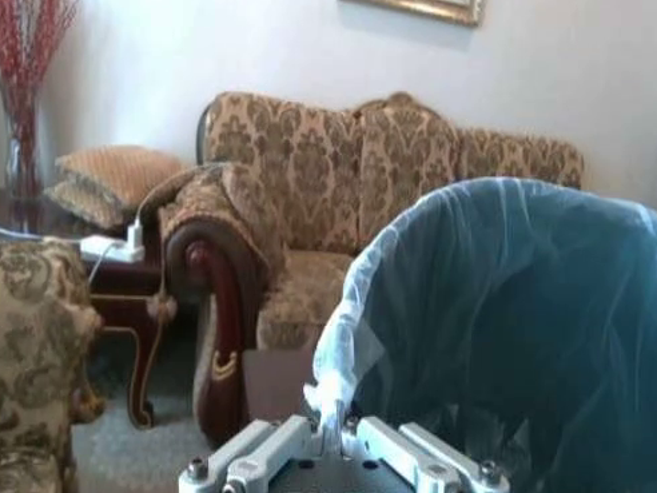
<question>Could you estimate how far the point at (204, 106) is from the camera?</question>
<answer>Close to 220.8 cm.</answer>
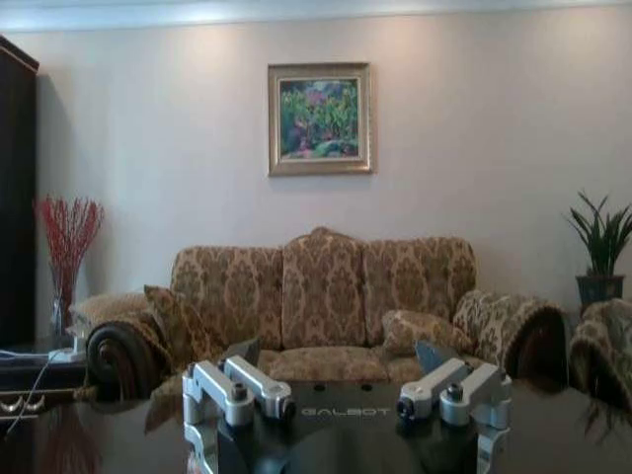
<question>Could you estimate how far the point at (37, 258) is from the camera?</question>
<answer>Close to 243.6 cm.</answer>
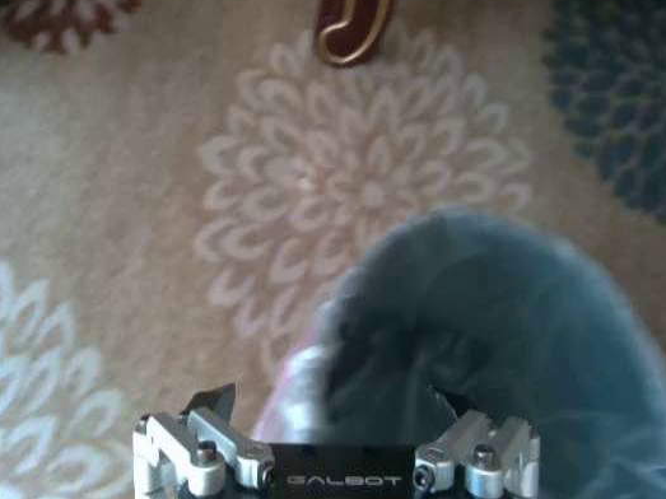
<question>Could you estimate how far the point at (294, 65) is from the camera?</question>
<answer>Close to 62.0 cm.</answer>
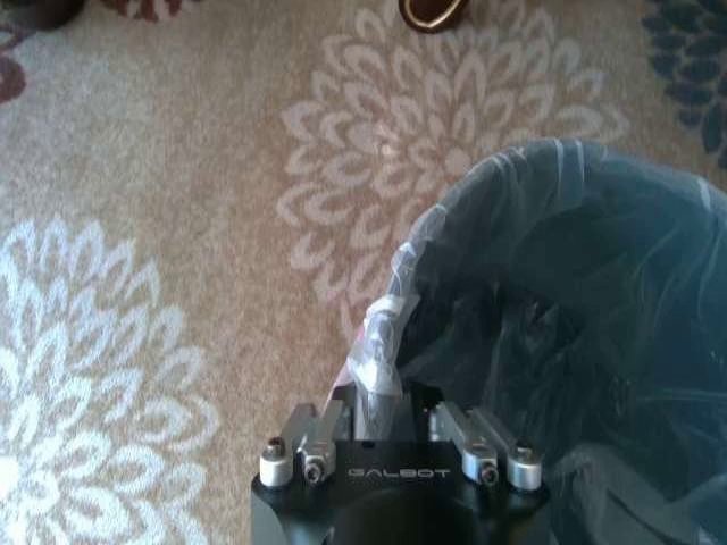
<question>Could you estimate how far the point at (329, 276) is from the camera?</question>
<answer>Close to 48.5 cm.</answer>
